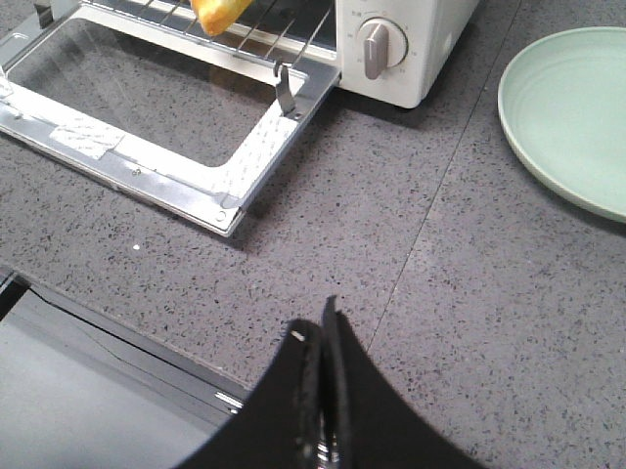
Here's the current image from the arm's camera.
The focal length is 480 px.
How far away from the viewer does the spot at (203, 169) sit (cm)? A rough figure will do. 33
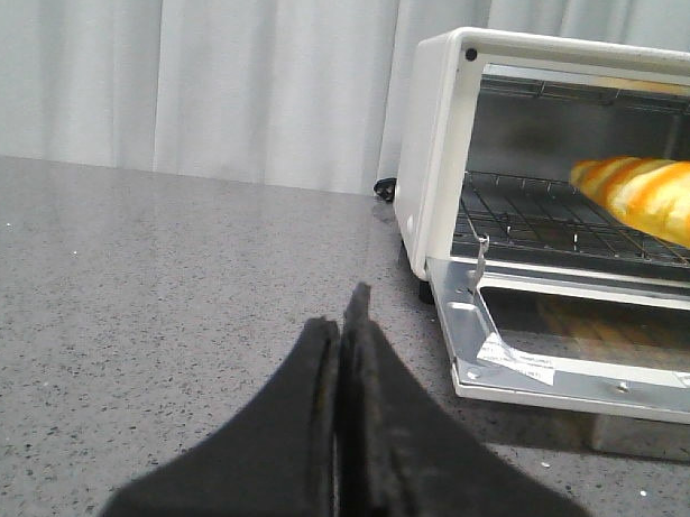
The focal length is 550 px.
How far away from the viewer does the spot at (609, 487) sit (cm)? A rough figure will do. 26
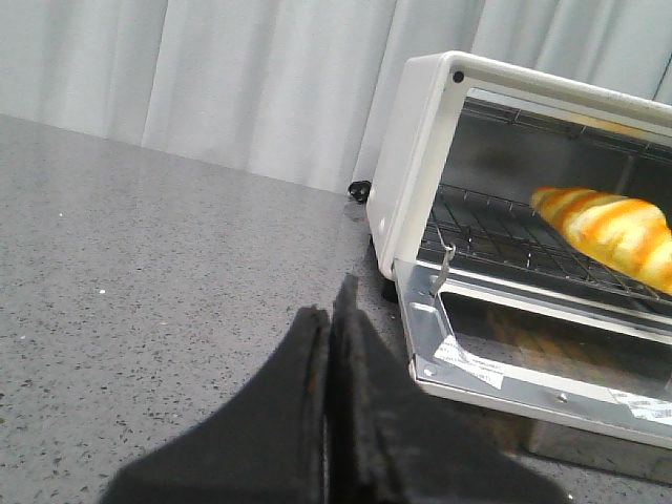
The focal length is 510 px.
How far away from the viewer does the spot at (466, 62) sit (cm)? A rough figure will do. 36
